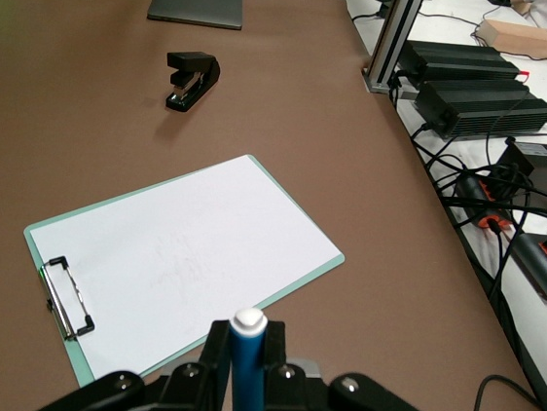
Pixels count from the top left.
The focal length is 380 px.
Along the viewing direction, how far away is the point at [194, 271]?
421 mm

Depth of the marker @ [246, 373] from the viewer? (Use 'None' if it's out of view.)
155 mm

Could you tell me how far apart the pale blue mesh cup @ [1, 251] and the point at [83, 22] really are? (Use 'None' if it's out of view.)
None

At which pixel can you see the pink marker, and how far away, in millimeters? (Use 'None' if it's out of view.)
None

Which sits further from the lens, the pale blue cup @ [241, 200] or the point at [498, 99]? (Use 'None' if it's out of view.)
None

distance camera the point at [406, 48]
846 mm

